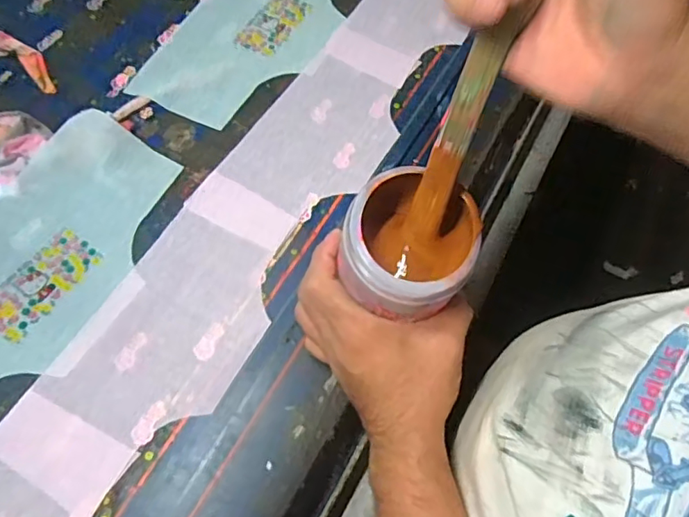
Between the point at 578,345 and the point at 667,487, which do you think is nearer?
the point at 667,487

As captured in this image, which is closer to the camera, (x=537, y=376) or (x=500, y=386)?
(x=537, y=376)

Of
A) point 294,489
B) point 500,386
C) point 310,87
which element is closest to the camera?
point 500,386

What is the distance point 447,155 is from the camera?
0.333 m

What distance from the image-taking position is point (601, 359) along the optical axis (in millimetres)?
320

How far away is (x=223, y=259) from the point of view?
1.687 ft

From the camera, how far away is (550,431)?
318 millimetres

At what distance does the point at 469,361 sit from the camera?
23.33 inches

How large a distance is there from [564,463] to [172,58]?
558mm

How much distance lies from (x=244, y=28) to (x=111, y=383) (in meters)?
0.411

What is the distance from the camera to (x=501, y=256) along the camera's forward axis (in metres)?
0.581

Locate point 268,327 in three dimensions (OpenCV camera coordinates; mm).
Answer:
(-66, 60, 492)

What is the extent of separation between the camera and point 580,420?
305 mm

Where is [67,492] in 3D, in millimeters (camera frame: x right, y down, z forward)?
(-206, 174, 439)

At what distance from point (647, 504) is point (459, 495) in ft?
0.427

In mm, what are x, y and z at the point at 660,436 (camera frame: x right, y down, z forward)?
(160, 90, 269)

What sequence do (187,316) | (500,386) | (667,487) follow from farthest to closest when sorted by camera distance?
(187,316) > (500,386) > (667,487)

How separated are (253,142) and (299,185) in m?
0.072

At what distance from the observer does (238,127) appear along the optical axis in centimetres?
58.0

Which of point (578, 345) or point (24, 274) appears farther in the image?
point (24, 274)

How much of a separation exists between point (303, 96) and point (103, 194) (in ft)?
0.740

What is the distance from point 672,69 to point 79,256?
49.0 centimetres

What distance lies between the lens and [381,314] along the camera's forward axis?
1.275ft
